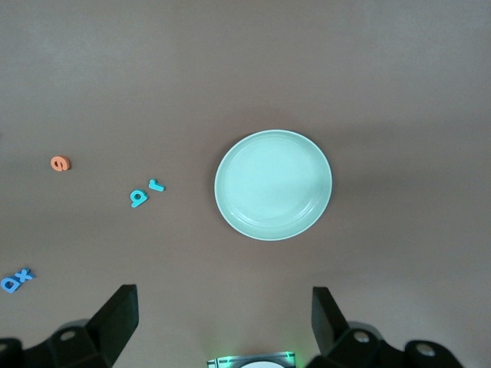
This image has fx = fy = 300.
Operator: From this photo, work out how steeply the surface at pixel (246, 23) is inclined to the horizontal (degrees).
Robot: 0
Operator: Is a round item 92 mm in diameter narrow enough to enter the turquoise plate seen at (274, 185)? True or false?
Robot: True.
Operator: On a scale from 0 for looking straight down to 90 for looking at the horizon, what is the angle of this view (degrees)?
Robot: 19
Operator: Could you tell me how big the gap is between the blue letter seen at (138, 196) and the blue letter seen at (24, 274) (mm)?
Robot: 242
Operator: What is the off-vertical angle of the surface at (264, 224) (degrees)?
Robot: 67
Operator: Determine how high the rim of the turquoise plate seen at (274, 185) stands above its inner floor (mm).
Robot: 21
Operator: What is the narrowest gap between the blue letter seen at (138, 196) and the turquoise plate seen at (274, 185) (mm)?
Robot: 119
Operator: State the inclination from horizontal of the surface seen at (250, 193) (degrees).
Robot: 1
